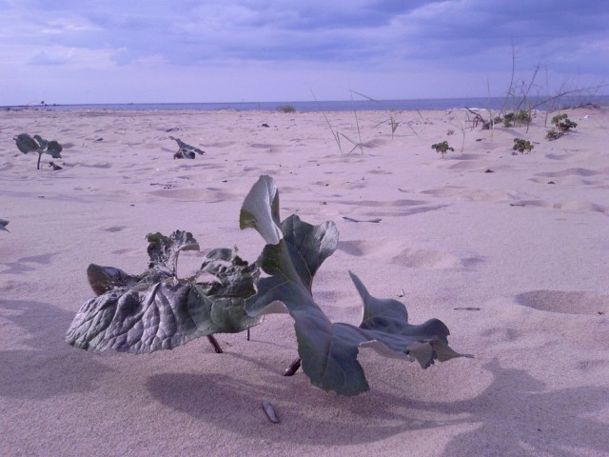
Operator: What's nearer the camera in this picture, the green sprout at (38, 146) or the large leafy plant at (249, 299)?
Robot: the large leafy plant
